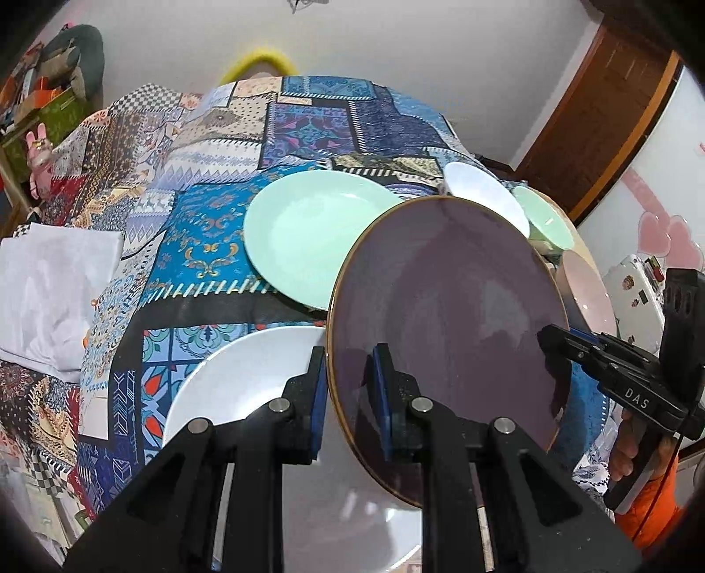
Prompt: Which is further into the scene, point (345, 160) or point (189, 111)?
Response: point (189, 111)

Prompt: The white plate at (247, 379) — depth, in inches? Round it. Number only.
Response: 6

Prompt: Which is closer: point (294, 116), the patchwork tablecloth at (198, 229)?
Response: patchwork tablecloth at (198, 229)

Prompt: what depth is the mint green plate at (309, 238) at
Give it in inches. Round it. Number only.
Response: 10

Prompt: I'm wondering how far point (189, 111) is from the white plate at (247, 379). Give it in inches. Round it. Number only.
Response: 30

Prompt: Check if point (252, 175) is closer to camera than point (523, 147). True or false?
Response: True

Prompt: Give the depth of point (340, 264) relative to the camera. Give it in inches. Round it. Number only.
Response: 10

